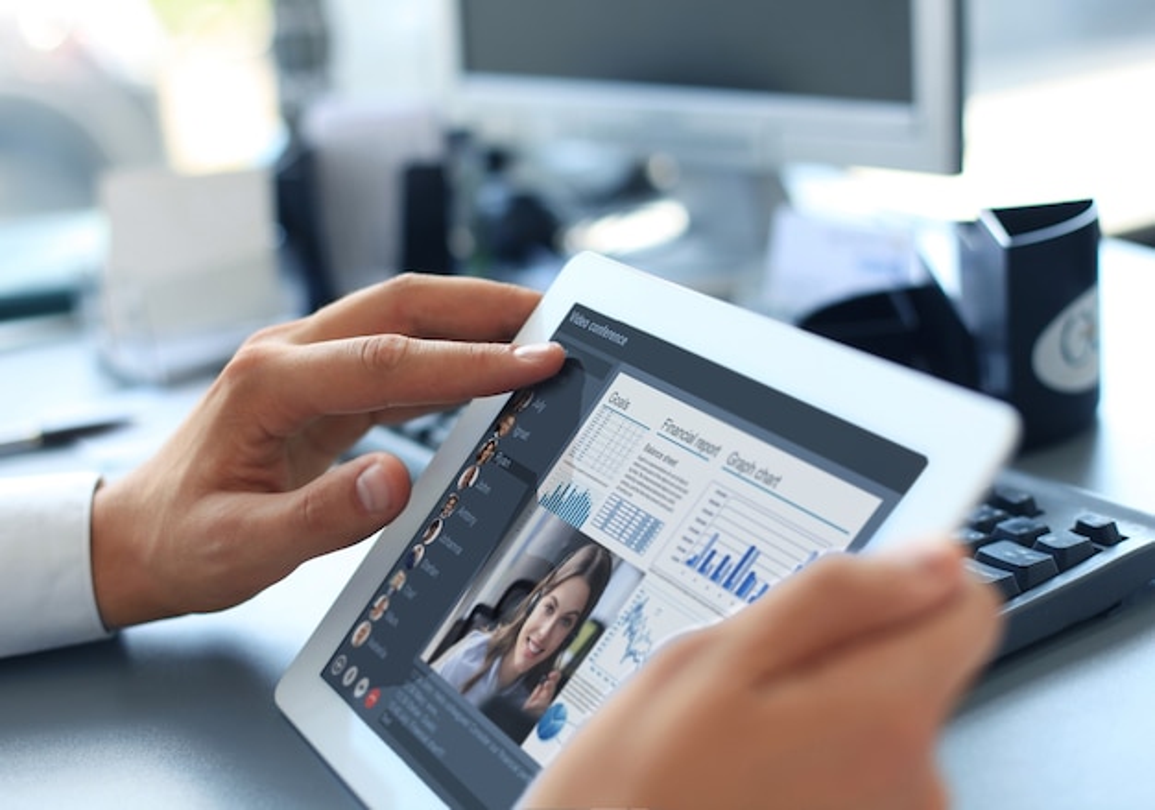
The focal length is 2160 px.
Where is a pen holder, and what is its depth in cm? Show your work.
Location: (1035, 312)
Edges: (1024, 207), (1050, 441)
Size in the image = √((1050 - 1024)² + (441 - 207)²) = 235 px
True size ≈ 10.0 cm
Distance from the camera = focal length × true size / size in the image = 2160 × 10.0 / 235 = 91.9 cm
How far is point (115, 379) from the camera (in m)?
1.204
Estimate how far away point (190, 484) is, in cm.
82.8
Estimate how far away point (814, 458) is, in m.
0.664
